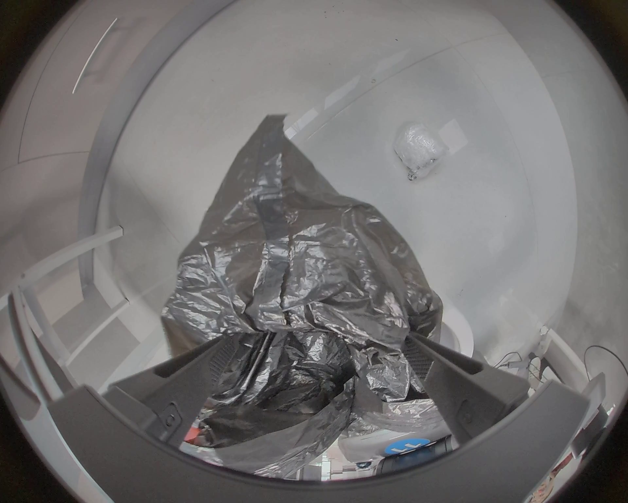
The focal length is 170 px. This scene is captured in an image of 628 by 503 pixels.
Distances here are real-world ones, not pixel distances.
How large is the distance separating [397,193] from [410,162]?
0.062 metres

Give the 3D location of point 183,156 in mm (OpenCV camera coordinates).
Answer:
(-278, -202, 273)

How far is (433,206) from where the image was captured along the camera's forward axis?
29.1 centimetres

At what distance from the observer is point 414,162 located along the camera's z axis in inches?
9.28

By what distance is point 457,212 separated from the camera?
0.953 ft

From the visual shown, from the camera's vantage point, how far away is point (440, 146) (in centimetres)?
19.8

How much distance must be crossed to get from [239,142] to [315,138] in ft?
0.462

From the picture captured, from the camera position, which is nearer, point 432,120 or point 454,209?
point 432,120

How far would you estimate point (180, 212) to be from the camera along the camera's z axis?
0.319 meters

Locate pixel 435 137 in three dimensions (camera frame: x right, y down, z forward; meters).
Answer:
(0.191, -0.179, 0.198)

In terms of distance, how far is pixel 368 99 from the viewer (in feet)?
0.745

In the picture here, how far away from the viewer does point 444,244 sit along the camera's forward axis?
31.8 cm

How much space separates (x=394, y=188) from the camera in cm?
28.4

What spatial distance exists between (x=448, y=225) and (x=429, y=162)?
15.7 centimetres

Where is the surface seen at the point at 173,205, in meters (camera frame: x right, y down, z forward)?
(-0.325, -0.107, 0.314)

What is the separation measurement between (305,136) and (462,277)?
48.2 centimetres

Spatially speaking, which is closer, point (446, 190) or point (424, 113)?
point (424, 113)

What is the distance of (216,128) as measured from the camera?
254 mm

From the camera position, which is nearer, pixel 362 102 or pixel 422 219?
pixel 362 102

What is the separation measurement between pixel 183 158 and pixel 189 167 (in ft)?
0.090

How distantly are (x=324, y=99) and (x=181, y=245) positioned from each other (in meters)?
0.441
